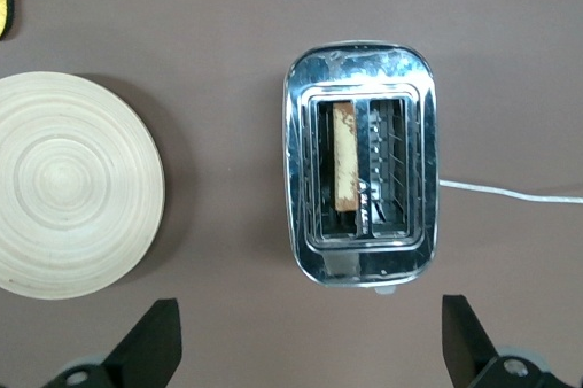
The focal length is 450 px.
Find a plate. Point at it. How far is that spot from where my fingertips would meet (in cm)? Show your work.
Where the fingertips would meet: pixel (312, 304), depth ≈ 16.4 cm
Plate: pixel (69, 181), depth ≈ 60.9 cm
Forward = object depth − fingertip depth = 60.9 − 16.4 = 44.5 cm
Right of the fingertips ≈ -36.5 cm
Down from the fingertips ≈ -0.6 cm
Straight-line distance = √(forward² + right² + down²) = √(44.5² + (-36.5)² + (-0.6)²) = 57.6 cm
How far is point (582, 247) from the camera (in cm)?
64.7
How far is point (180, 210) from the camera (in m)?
0.63
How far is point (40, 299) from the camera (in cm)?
64.1
